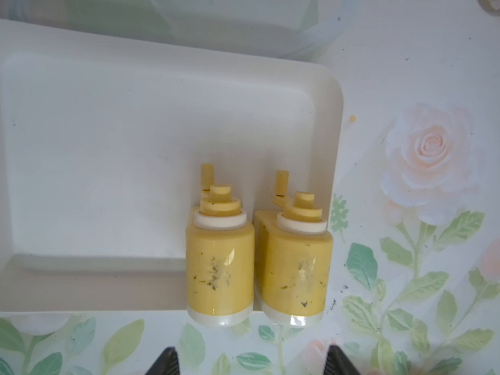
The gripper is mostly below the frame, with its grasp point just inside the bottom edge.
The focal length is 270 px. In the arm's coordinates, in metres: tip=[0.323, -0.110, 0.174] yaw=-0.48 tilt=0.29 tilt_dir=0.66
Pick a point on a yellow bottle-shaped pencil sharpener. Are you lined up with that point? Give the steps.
Yellow bottle-shaped pencil sharpener: at (219, 231)
Spot straight below the gripper: (240, 269)
Gap right in the image: about -0.012 m
Gap up in the image: about 0.024 m
Image right, in the arm's axes = (cos(yaw), sin(yaw)) = (cos(-0.48), sin(-0.48)) = (0.887, -0.462)
Image up, in the arm's axes = (-sin(yaw), cos(yaw)) = (0.462, 0.887)
Move = gap right * image right + gap up * image up = -0.012 * (0.887, -0.462) + 0.024 * (0.462, 0.887) = (0.000, 0.027) m
Goal = tip + move = (0.323, -0.110) + (0.000, 0.027) = (0.323, -0.083) m
Length of the move = sqrt(0.000^2 + 0.027^2) = 0.027 m
Lined up (within 0.02 m)? 0.027 >= 0.02, so no
